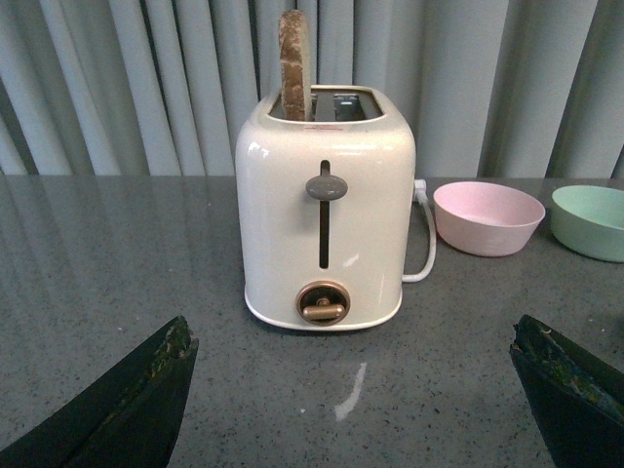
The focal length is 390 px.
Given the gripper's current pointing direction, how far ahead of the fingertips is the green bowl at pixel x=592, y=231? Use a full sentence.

The remaining forward travel before the fingers are even with the green bowl at pixel x=592, y=231 is 27.0cm.

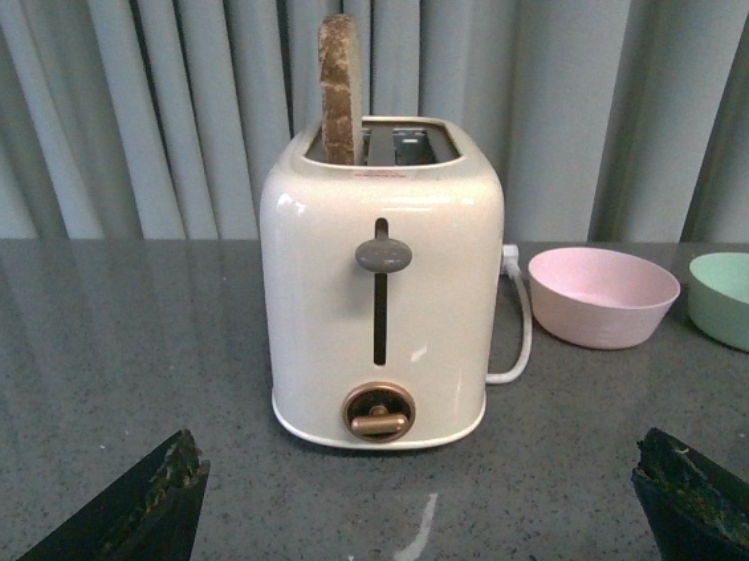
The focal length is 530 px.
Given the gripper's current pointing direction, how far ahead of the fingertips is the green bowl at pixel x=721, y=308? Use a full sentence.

The remaining forward travel before the fingers are even with the green bowl at pixel x=721, y=308 is 28.5cm.

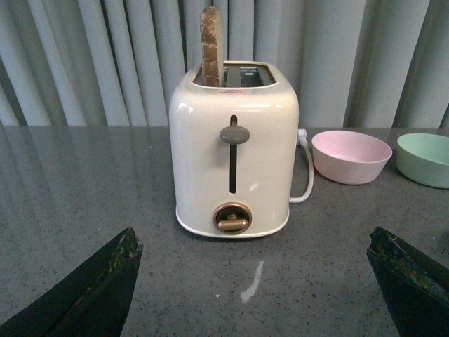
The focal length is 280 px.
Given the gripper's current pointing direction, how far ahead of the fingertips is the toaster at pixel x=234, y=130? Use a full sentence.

The remaining forward travel before the fingers are even with the toaster at pixel x=234, y=130 is 13.0cm.

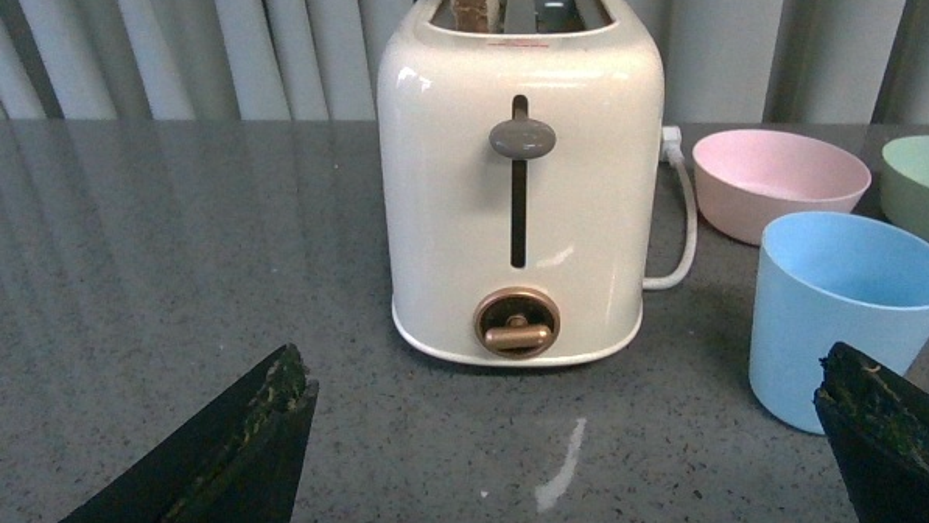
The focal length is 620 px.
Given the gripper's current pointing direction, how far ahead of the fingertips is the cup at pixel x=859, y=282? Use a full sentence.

The remaining forward travel before the fingers are even with the cup at pixel x=859, y=282 is 16.5cm.

